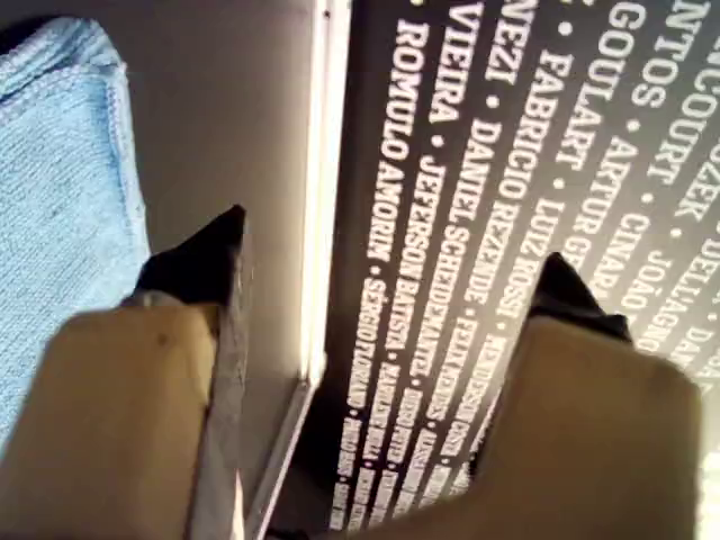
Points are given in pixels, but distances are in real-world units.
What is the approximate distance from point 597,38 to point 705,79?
3.89 inches

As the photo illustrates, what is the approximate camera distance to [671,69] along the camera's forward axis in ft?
1.653

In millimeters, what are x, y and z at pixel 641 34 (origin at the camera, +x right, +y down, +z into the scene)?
(257, -204, 491)

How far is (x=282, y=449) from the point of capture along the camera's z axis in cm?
78.1

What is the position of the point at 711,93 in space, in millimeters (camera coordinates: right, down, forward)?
(328, -160, 509)

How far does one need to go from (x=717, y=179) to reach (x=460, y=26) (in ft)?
0.945

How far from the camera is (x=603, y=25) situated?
494 millimetres

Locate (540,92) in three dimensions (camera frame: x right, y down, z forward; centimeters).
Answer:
(19.3, -17.3, 55.0)

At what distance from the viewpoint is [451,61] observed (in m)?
0.552

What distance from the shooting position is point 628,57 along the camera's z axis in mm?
507

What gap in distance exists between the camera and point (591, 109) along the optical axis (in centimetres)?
54.8

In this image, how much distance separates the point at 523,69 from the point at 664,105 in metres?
0.129

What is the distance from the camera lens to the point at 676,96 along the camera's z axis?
519 mm

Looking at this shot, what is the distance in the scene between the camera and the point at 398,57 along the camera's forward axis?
56.2cm

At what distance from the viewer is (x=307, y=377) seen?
834mm
